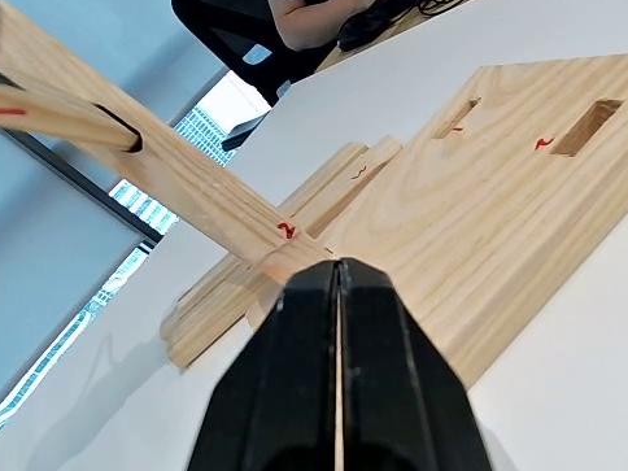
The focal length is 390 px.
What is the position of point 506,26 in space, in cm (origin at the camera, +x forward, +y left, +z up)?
(33.7, -16.7, 18.1)

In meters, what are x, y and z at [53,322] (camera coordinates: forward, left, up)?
(1.310, 0.831, -0.280)

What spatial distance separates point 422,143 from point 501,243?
11.2 cm

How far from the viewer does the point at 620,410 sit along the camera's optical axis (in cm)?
12.1

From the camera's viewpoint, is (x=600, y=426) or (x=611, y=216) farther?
(x=611, y=216)

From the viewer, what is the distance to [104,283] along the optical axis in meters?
1.389

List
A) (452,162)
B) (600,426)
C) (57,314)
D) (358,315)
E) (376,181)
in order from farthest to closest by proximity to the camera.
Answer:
(57,314) > (376,181) > (452,162) > (600,426) > (358,315)

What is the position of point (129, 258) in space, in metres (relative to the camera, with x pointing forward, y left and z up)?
(1.430, 0.649, -0.083)

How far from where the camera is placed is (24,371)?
1267 millimetres

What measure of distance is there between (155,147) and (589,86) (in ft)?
0.727

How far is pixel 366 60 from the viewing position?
0.533m

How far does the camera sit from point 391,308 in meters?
0.073

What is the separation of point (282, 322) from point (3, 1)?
23.2 centimetres

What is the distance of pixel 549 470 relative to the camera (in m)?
0.124

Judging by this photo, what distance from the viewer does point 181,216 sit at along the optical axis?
229 mm

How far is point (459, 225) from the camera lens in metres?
0.184

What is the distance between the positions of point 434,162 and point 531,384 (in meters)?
0.133

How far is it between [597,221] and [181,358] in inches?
11.71

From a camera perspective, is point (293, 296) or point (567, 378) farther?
point (567, 378)

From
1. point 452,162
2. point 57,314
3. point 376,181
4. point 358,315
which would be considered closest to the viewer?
point 358,315

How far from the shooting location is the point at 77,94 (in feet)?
0.679

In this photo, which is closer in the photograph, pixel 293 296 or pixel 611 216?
pixel 293 296

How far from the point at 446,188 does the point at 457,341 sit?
3.52 inches
